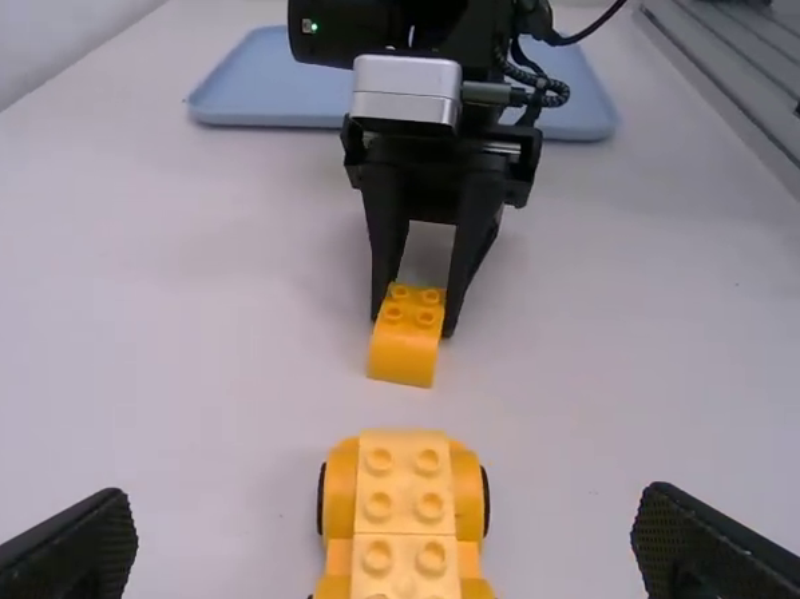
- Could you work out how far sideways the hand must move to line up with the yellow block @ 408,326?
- right 0.012m
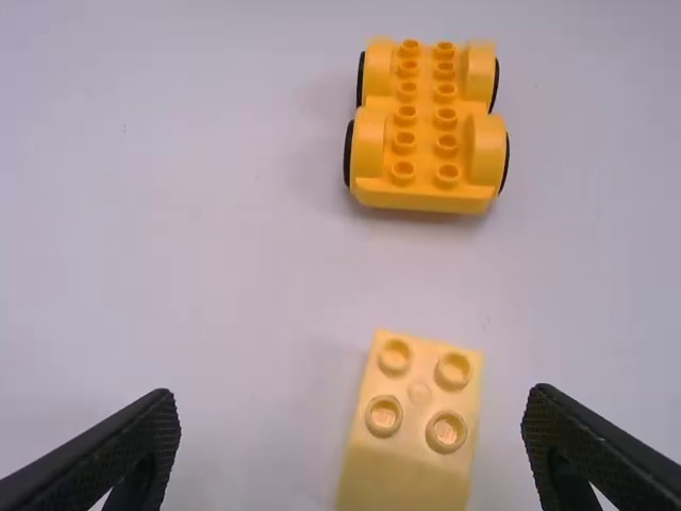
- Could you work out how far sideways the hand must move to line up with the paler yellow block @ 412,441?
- right 0.015m
